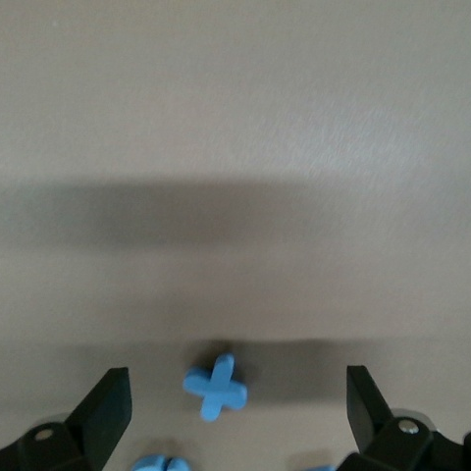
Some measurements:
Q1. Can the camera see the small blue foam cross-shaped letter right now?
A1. yes

